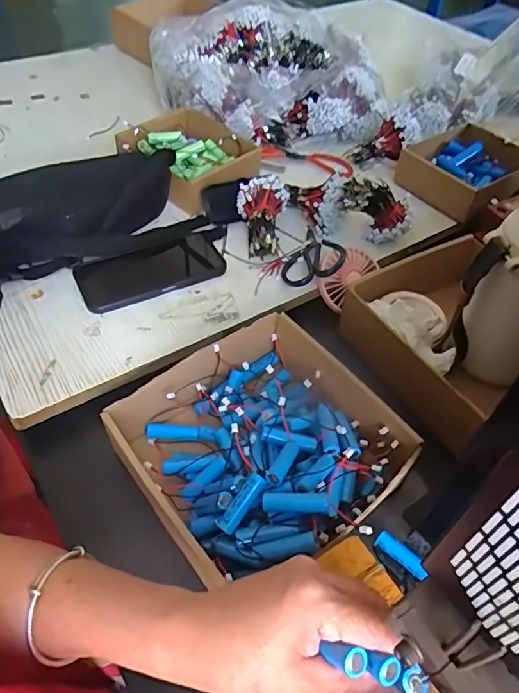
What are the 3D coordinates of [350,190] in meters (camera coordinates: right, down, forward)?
(0.112, -0.191, 0.611)

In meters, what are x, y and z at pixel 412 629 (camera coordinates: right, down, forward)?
(0.065, 0.120, 0.212)

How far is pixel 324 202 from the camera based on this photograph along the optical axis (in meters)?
0.63

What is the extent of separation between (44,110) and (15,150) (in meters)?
0.12

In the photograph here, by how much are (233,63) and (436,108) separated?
34.7 centimetres

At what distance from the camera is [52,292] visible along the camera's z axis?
1.881 ft

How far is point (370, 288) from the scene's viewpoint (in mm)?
552

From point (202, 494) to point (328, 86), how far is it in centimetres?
68.2

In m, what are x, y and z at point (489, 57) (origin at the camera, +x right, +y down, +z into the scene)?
(0.398, -0.501, 0.864)

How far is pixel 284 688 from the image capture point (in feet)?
0.80

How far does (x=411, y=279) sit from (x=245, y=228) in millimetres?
224

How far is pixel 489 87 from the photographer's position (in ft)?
2.82

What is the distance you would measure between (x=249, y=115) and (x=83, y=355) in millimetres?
451

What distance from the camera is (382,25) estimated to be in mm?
1383

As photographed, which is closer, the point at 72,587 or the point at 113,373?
the point at 72,587

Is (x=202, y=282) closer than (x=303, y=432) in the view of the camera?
No

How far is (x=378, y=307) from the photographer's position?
1.758 ft

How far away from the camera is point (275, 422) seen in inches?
17.17

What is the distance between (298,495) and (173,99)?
2.236ft

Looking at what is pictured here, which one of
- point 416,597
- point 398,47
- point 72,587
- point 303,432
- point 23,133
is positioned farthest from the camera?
point 398,47

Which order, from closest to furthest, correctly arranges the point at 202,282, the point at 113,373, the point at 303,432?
the point at 303,432, the point at 113,373, the point at 202,282

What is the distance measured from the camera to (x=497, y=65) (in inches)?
34.04

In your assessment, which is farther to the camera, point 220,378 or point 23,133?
point 23,133
